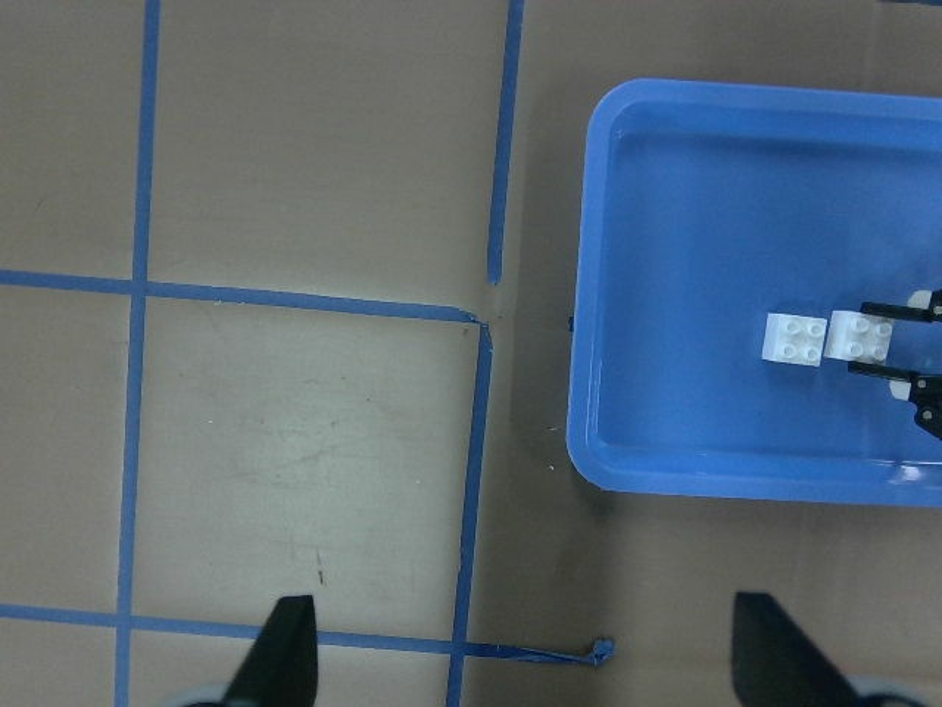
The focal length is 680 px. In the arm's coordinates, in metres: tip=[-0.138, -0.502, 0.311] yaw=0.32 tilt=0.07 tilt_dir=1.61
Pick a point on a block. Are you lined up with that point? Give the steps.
Block: at (792, 338)
Where the gripper would land: (487, 418)
Gap right in the image ≈ 0.204 m
Gap up in the image ≈ 0.052 m
Image right, in the arm's axes = (cos(yaw), sin(yaw)) = (cos(0.32), sin(0.32)) = (0.949, 0.315)
Image up, in the arm's axes = (-sin(yaw), cos(yaw)) = (-0.315, 0.949)
Move = gap right × image right + gap up × image up = 0.204 × (0.949, 0.315) + 0.052 × (-0.315, 0.949) = (0.177, 0.114) m
Goal = tip + move = (-0.138, -0.502) + (0.177, 0.114) = (0.039, -0.388) m
Distance to move = √(0.177² + 0.114²) = 0.211 m
Lined up (within 0.02 m)? 0.211 ≥ 0.02, so no
